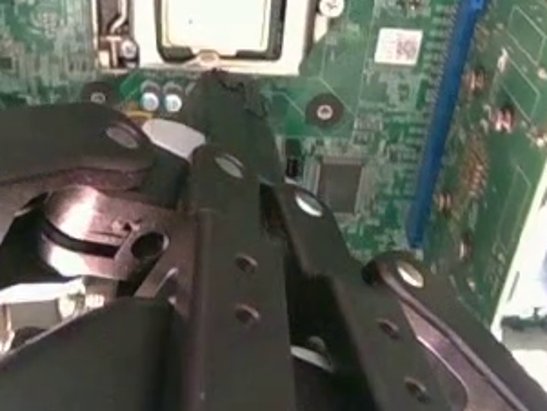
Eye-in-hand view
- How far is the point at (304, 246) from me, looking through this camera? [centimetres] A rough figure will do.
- Around 11 cm.
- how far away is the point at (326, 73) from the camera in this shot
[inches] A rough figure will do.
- Looks like 9 in.
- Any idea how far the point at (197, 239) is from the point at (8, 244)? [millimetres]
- My estimate is 34 mm.
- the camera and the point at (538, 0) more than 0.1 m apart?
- yes
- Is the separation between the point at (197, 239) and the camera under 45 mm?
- no
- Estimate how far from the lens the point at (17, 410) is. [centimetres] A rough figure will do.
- Estimated at 7 cm.
